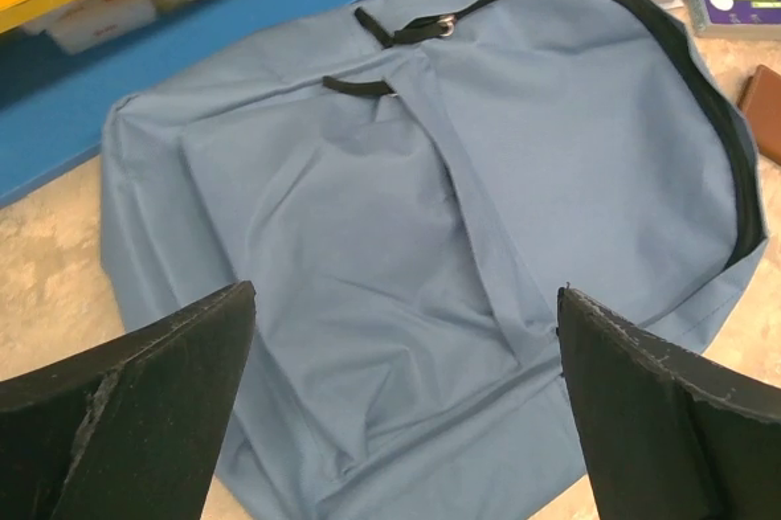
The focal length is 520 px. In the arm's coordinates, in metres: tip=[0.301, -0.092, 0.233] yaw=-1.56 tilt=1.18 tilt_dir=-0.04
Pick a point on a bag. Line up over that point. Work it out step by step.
Bag: at (407, 184)
Spot straight below the gripper: (377, 345)
Error right in the picture ≈ 0.013 m
Error up in the picture ≈ 0.095 m
Picture right, in the arm's axes = (cos(yaw), sin(yaw)) = (cos(-1.56), sin(-1.56)) = (0.011, -1.000)
Picture up, in the arm's axes = (-sin(yaw), cos(yaw)) = (1.000, 0.011)
Move = error right · picture right + error up · picture up = 0.013 · (0.011, -1.000) + 0.095 · (1.000, 0.011) = (0.095, -0.012) m
Target = tip + move = (0.301, -0.092) + (0.095, -0.012) = (0.396, -0.104) m
Length of the move = √(0.095² + (-0.012)²) = 0.096 m
Already lined up (within 0.02 m)? 0.096 ≥ 0.02, so no
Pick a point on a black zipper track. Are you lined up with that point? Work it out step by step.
Black zipper track: at (671, 39)
Spot straight below the gripper: (377, 345)
Error right in the picture ≈ 0.211 m
Error up in the picture ≈ 0.225 m
Picture right, in the arm's axes = (cos(yaw), sin(yaw)) = (cos(-1.56), sin(-1.56)) = (0.011, -1.000)
Picture up, in the arm's axes = (-sin(yaw), cos(yaw)) = (1.000, 0.011)
Move = error right · picture right + error up · picture up = 0.211 · (0.011, -1.000) + 0.225 · (1.000, 0.011) = (0.227, -0.209) m
Target = tip + move = (0.301, -0.092) + (0.227, -0.209) = (0.528, -0.301) m
Length of the move = √(0.227² + (-0.209)²) = 0.309 m
Lined up (within 0.02 m)? 0.309 ≥ 0.02, so no
